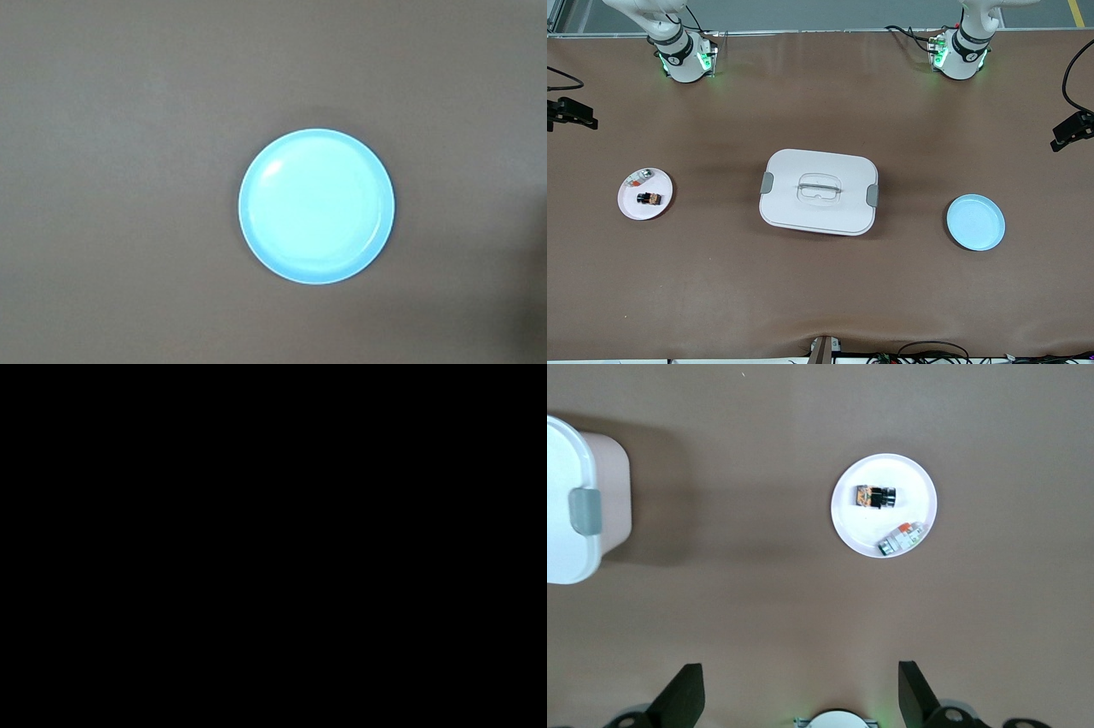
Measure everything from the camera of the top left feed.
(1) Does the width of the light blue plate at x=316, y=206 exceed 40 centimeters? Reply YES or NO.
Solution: NO
